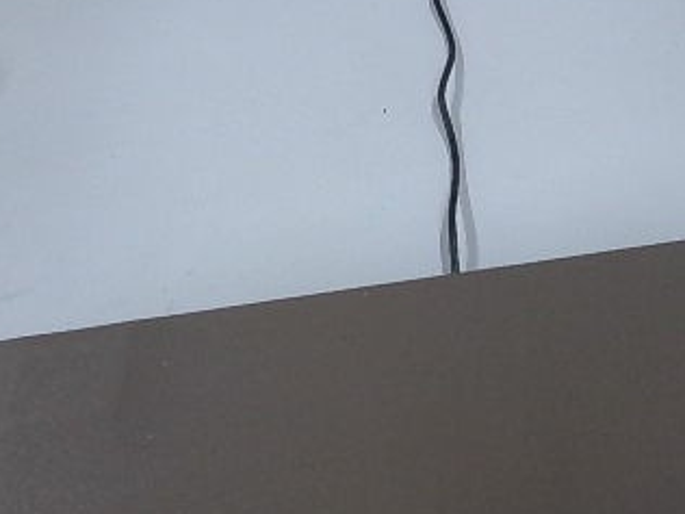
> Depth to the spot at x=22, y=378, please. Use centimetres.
33.7 centimetres.
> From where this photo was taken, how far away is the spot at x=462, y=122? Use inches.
19.5 inches.
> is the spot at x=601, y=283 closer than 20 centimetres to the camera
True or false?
False.
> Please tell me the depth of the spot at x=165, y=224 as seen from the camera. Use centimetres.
50.8 centimetres.
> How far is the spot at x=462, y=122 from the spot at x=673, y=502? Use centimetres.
27.8 centimetres.
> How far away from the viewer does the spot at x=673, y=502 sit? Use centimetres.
25.1 centimetres.
